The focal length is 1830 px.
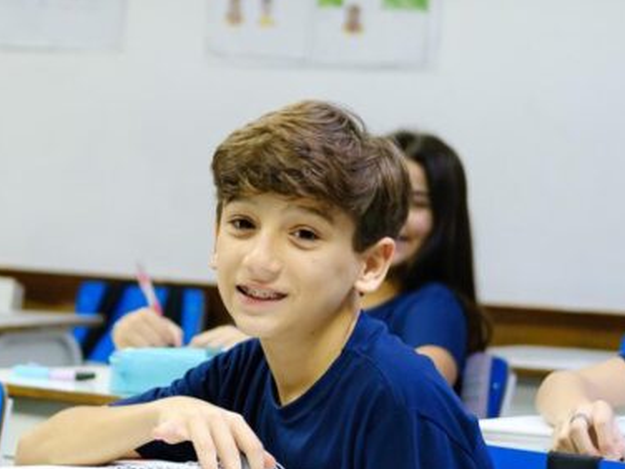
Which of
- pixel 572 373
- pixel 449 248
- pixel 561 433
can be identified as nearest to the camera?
pixel 561 433

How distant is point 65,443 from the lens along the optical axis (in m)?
2.28

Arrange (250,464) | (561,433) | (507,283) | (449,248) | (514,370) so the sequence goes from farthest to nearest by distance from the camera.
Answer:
(507,283) → (514,370) → (449,248) → (561,433) → (250,464)

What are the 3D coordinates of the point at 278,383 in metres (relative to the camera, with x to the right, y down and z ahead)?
(-0.04, 0.18, 2.27)

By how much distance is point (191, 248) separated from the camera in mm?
5980

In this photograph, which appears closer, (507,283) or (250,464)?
(250,464)

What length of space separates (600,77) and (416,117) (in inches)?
23.8

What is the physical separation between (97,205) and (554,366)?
7.18 feet

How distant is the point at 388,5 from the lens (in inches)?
223

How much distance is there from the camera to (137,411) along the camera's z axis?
7.18 feet

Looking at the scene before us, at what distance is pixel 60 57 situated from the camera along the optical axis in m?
6.26

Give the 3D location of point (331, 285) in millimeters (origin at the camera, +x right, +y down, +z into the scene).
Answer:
(23, 62, 2239)

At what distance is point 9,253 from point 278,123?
167 inches

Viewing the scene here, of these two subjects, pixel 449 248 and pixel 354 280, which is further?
pixel 449 248

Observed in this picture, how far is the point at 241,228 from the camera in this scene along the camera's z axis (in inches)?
89.3

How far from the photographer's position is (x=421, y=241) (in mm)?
3729

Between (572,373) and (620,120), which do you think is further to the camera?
(620,120)

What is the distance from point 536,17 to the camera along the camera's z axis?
5.44m

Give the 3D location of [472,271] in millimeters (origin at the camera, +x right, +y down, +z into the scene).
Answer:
(330, 77, 3770)

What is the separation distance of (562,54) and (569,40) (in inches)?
1.7

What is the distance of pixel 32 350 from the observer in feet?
17.9

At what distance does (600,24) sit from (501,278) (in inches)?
31.9

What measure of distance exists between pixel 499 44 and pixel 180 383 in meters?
3.29
